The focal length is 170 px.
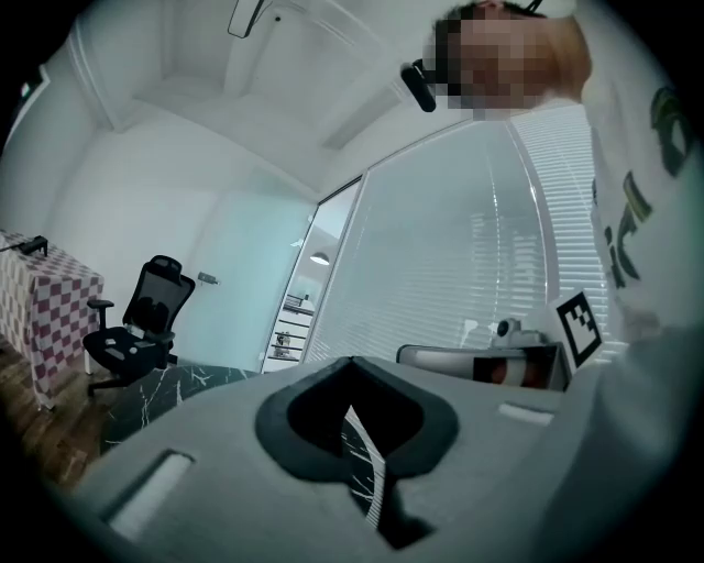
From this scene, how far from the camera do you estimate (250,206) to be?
159.3cm

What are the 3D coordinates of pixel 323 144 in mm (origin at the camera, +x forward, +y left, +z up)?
(2199, 434, 2121)

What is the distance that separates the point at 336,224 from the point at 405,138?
1.470 m

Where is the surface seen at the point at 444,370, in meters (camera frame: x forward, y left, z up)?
(0.110, -0.073, -0.072)

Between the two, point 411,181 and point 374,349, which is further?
point 411,181

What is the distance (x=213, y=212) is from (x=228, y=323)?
3.849 ft

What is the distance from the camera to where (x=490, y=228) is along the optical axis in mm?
495

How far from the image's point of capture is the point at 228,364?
4.799 ft

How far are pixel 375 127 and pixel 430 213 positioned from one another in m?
2.062

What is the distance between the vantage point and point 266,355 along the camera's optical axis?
176.3 cm

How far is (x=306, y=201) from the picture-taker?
203.5 centimetres

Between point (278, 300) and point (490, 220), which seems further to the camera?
point (278, 300)

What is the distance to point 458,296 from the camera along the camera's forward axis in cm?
52.0

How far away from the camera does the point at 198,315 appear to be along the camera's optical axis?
4.232ft

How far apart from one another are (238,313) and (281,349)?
0.930m

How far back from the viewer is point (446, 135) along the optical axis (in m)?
0.787

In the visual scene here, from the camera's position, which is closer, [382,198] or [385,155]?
[382,198]

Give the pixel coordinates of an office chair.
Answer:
(136,326)
